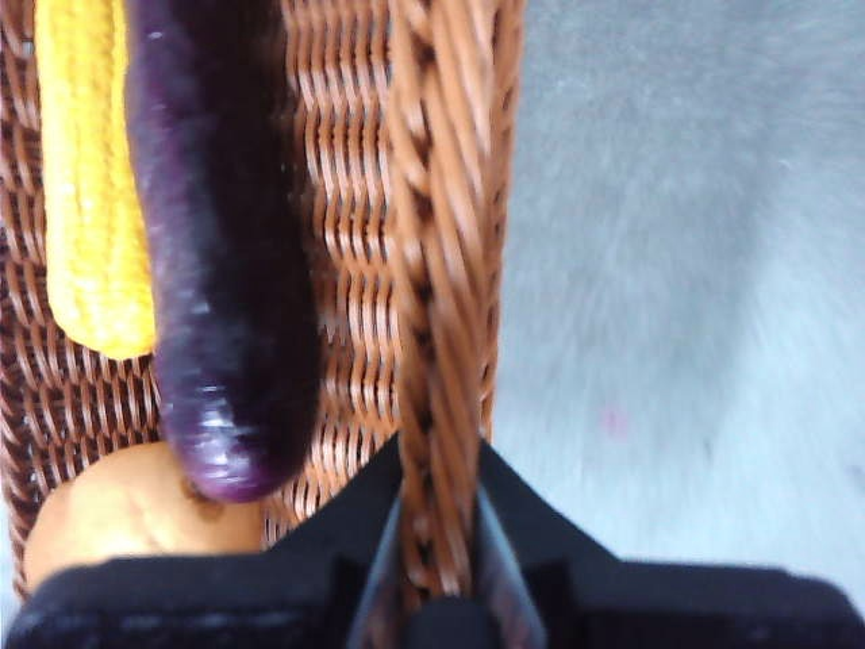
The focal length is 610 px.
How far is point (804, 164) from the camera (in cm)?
22.7
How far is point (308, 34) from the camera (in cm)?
17.3
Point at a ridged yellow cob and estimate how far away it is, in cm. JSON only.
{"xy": [100, 298], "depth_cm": 18.6}
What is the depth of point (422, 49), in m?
0.090
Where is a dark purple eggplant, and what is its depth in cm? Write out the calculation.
Position in the image: (235, 361)
Edge pixels: (150, 254), (300, 237)
Size in pixels = √((300 - 150)² + (254 - 237)²) = 151 px
Real size ≈ 4.0 cm
Distance = focal length · real size / size in pixels = 610 · 4.0 / 151 = 16.2 cm
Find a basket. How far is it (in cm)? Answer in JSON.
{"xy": [400, 91], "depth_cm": 9.1}
